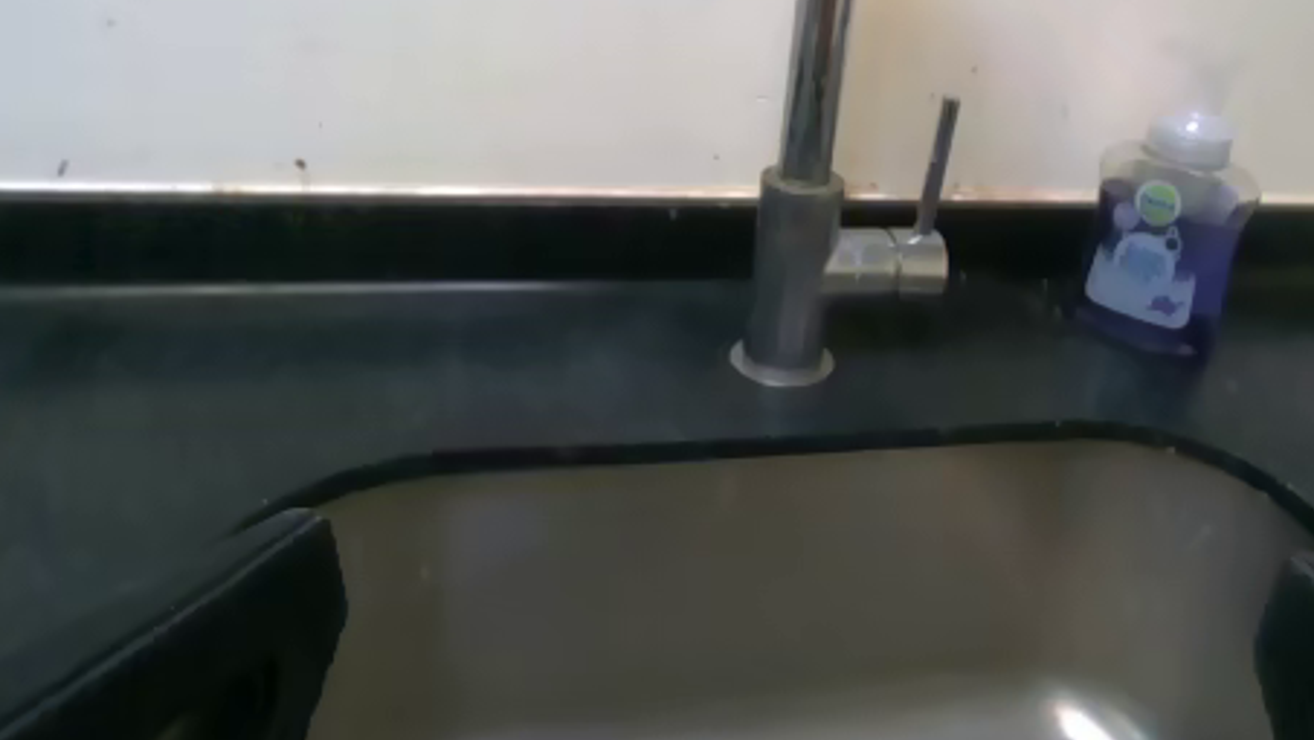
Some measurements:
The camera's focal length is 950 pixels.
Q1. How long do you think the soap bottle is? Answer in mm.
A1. That's around 127 millimeters.

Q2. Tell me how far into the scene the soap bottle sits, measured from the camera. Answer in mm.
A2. It's 487 millimeters away.

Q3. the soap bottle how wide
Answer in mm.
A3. About 73 millimeters, judging by the image.

